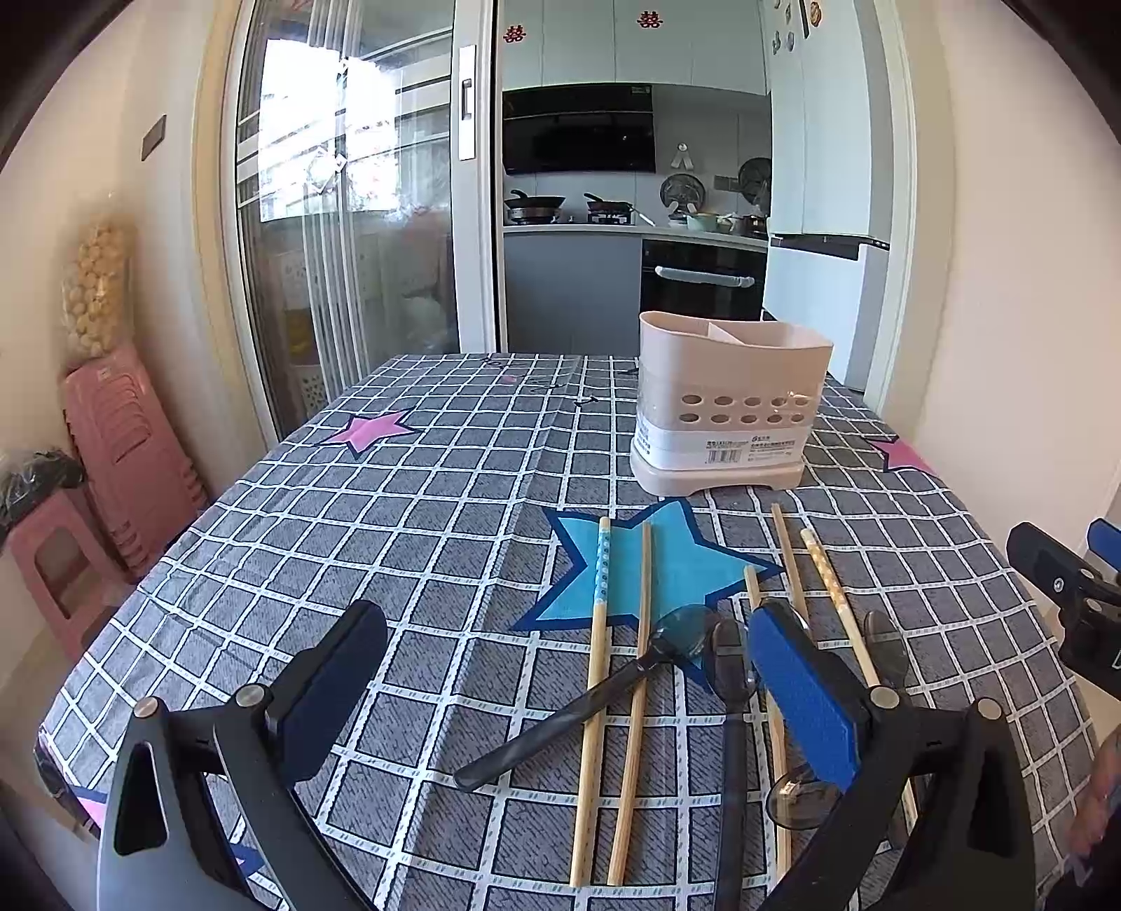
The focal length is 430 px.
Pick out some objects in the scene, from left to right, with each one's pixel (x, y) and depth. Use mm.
black frying pan: [521, 200]; 1876 mm
wooden chopstick: [588, 788]; 148 mm
black frying pan: [595, 204]; 1875 mm
black oven: [607, 127]; 1755 mm
wooden chopstick: [633, 757]; 161 mm
black spoon: [680, 635]; 220 mm
black oven: [700, 280]; 1749 mm
pink plastic utensil holder: [721, 403]; 297 mm
black spoon: [729, 668]; 201 mm
wooden chopstick: [799, 603]; 230 mm
black spoon: [799, 800]; 127 mm
wooden chopstick: [824, 567]; 251 mm
black spoon: [886, 647]; 195 mm

